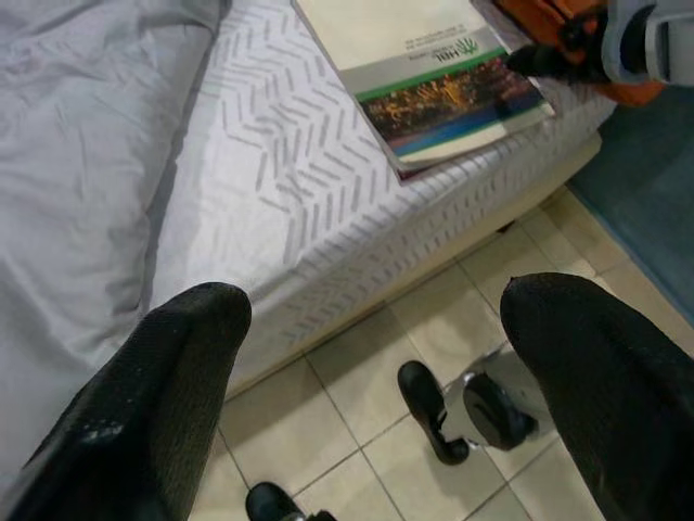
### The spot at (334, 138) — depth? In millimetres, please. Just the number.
438

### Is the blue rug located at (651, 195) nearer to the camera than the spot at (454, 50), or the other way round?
spot at (454, 50)

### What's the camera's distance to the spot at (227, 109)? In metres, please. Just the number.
0.430

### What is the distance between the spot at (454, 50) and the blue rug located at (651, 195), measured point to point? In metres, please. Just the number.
0.562

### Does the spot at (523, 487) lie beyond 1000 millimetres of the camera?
no

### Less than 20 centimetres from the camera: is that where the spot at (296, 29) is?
no

